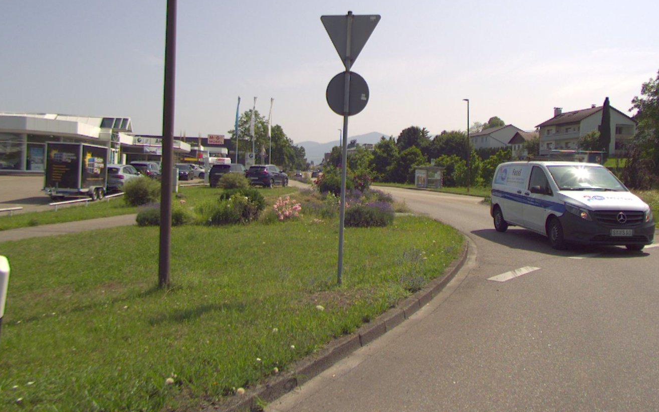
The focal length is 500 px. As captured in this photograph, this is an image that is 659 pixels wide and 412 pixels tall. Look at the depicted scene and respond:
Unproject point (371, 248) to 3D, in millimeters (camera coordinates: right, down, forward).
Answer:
(783, 757, 9484)

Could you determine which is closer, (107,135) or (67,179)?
(67,179)

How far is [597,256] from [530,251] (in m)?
1.21

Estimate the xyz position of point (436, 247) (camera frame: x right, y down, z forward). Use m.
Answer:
(1.93, 0.72, 9.10)

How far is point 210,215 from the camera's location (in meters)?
13.7

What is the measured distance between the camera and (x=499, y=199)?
13.8 m

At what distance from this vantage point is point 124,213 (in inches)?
676

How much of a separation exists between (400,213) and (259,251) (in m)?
7.37

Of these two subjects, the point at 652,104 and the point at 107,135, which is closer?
the point at 107,135

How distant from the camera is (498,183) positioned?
1399 cm

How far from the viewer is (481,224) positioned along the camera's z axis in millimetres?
15095

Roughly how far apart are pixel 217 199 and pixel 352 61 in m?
8.82

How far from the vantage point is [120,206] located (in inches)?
770

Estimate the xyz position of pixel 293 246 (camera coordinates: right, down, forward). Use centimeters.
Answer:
(-72, 76, 1000)

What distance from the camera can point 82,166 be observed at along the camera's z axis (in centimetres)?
2281

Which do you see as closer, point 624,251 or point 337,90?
point 337,90

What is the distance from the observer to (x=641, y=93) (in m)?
61.8

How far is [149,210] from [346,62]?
9207 millimetres

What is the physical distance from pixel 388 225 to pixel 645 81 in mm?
62958

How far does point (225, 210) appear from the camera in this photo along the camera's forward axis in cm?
1363

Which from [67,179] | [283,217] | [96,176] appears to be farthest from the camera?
[96,176]

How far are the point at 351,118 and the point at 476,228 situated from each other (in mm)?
8512

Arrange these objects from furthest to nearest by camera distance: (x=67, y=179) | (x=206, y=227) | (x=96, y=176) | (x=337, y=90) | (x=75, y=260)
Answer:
1. (x=96, y=176)
2. (x=67, y=179)
3. (x=206, y=227)
4. (x=75, y=260)
5. (x=337, y=90)
